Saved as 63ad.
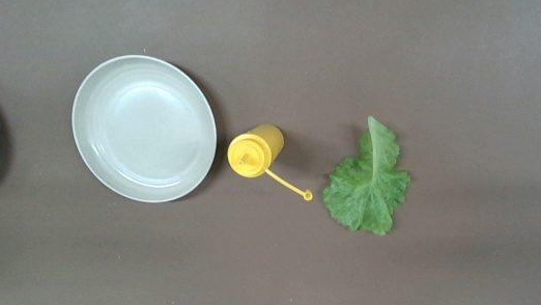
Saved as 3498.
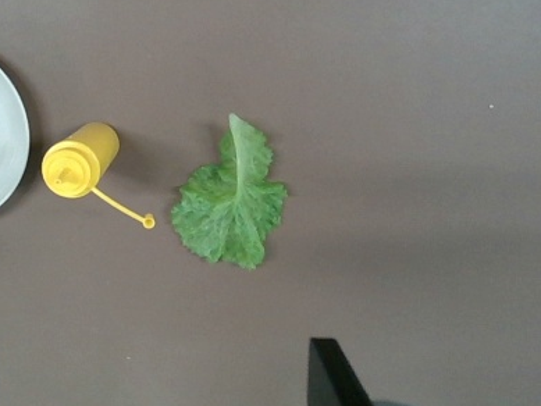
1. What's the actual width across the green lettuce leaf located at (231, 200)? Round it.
About 4 inches.
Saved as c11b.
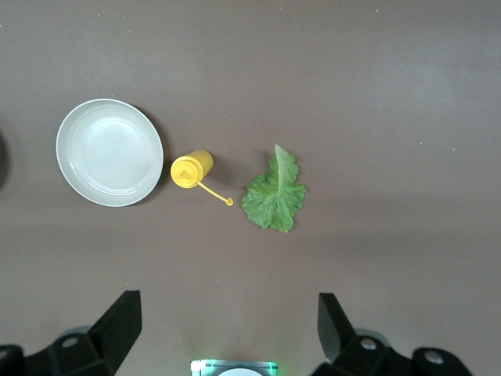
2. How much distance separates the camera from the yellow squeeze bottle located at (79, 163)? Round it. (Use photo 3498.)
17 inches or so.
